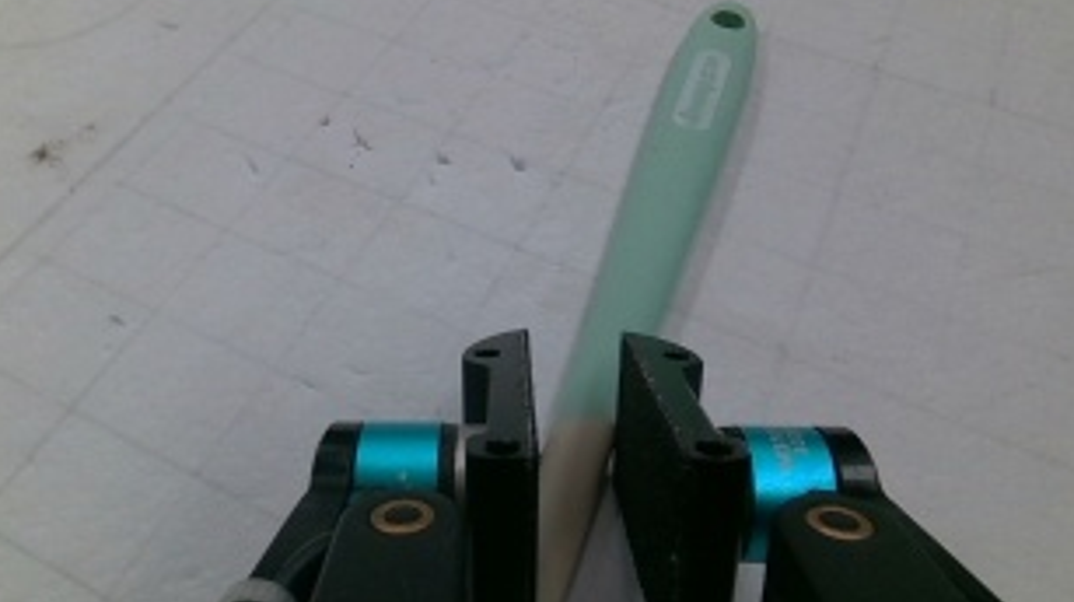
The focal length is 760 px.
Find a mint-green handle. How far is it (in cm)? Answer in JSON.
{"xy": [708, 78], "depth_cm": 15.2}
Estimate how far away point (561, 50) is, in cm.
16.3
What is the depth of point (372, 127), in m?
0.149
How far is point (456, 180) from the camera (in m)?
0.142
